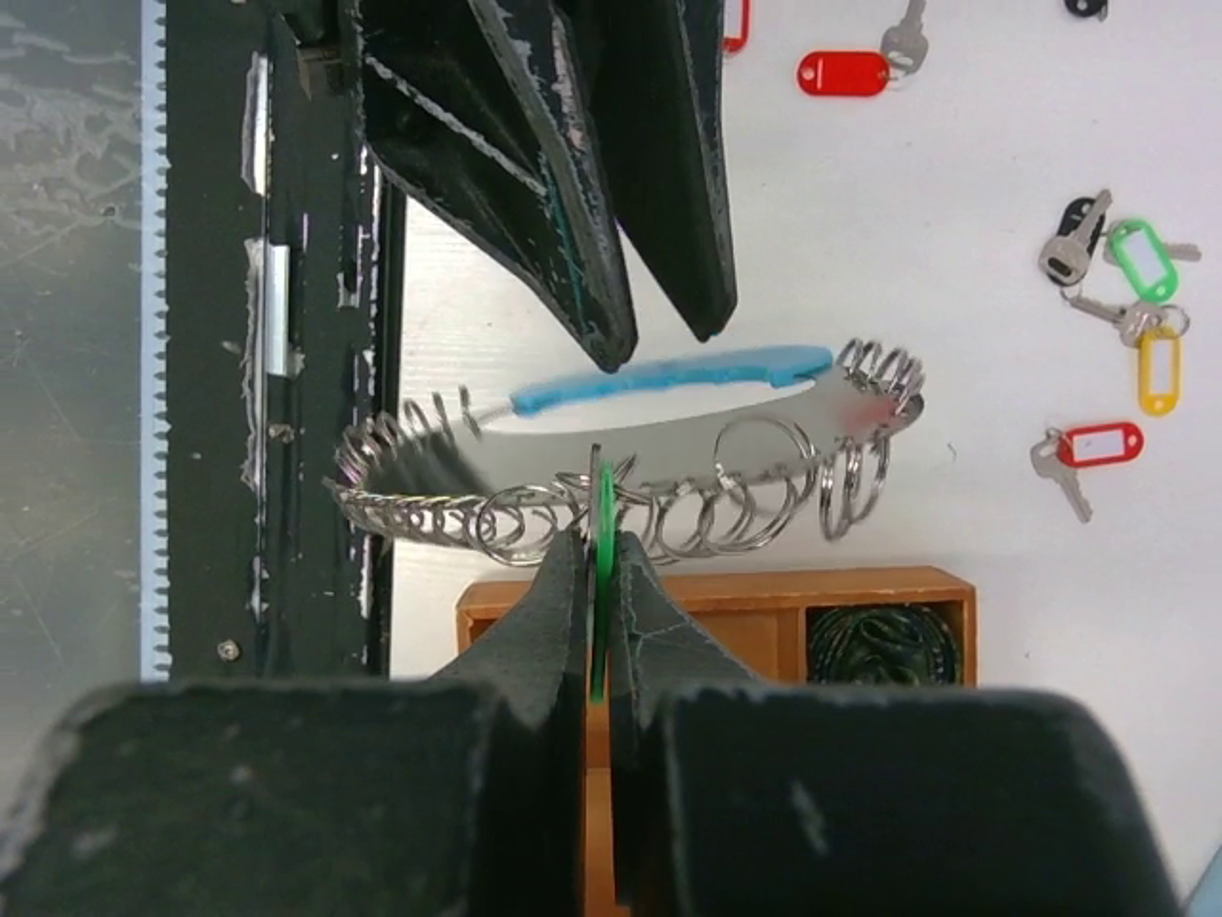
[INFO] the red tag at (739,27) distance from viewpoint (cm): 39.0
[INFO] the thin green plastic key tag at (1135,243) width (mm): 25
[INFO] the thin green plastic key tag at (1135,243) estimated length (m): 0.050
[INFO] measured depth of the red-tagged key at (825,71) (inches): 15.4
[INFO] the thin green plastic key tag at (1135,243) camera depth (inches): 15.8
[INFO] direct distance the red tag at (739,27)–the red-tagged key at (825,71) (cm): 5.1
